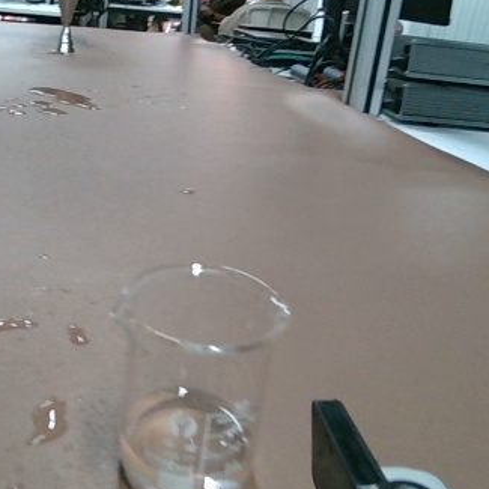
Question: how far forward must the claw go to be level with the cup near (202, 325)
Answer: Roughly 0.05 m.

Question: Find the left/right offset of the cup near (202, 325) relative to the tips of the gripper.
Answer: 0.02 m right.

